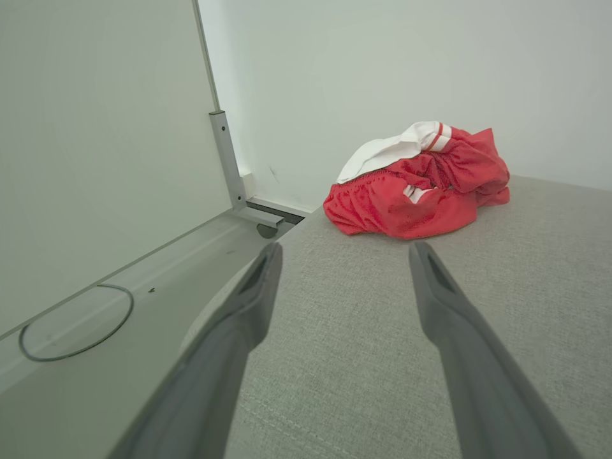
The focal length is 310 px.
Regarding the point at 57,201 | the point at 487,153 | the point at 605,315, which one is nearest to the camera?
the point at 605,315

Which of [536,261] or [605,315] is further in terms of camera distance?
[536,261]

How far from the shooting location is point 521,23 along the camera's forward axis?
52.3 centimetres

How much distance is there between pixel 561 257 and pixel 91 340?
1.008 metres

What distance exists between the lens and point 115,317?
902 millimetres

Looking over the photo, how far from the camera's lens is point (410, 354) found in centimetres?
22.7

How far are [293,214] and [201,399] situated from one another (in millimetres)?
991

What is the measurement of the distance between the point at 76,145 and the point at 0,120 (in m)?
0.124

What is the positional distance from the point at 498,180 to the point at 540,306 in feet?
0.489

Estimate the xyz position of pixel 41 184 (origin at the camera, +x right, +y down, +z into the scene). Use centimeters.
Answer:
(-53.0, -9.0, 67.0)

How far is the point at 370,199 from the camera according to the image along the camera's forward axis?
33.9 centimetres

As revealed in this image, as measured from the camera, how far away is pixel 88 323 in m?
0.888

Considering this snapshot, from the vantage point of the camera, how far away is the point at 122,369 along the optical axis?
0.741 metres

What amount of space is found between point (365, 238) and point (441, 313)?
0.277 metres

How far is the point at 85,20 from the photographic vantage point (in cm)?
65.3

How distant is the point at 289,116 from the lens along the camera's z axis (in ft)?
2.990

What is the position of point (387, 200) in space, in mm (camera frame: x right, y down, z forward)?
(82, -29, 309)

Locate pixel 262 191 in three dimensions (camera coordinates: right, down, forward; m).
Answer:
(-0.148, -0.130, 1.112)

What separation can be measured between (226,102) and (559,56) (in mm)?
878

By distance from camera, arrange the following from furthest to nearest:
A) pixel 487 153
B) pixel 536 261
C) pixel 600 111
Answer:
pixel 600 111 > pixel 487 153 > pixel 536 261

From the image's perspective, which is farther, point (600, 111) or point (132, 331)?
point (132, 331)

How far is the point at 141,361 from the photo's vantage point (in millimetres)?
757

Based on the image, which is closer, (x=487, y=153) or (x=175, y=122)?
(x=487, y=153)
